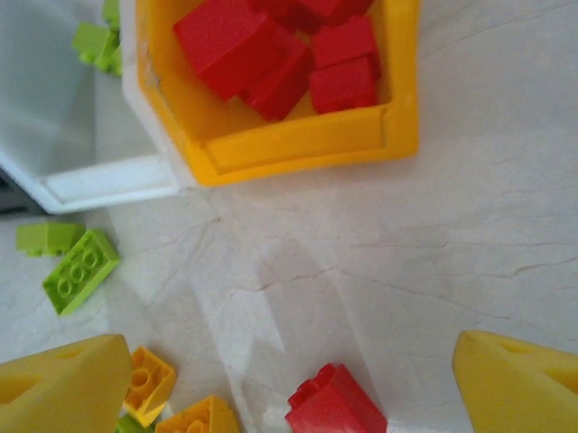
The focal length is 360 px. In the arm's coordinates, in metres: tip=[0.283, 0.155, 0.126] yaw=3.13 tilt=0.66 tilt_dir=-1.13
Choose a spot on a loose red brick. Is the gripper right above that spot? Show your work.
Loose red brick: at (336, 407)
Going straight down, the gripper lands at: (355, 303)
Error right in the image ≈ -0.006 m
Error up in the image ≈ -0.045 m
Image right, in the arm's axes = (cos(yaw), sin(yaw)) = (cos(3.13), sin(3.13)) = (-1.000, 0.012)
Image up, in the arm's axes = (-sin(yaw), cos(yaw)) = (-0.012, -1.000)
Move = error right * image right + error up * image up = -0.006 * (-1.000, 0.012) + (-0.045) * (-0.012, -1.000) = (0.007, 0.045) m
Goal = tip + move = (0.283, 0.155) + (0.007, 0.045) = (0.290, 0.200) m
Distance to move = sqrt(0.007^2 + 0.045^2) = 0.046 m
Lined up (within 0.02 m)? 0.046 >= 0.02, so no
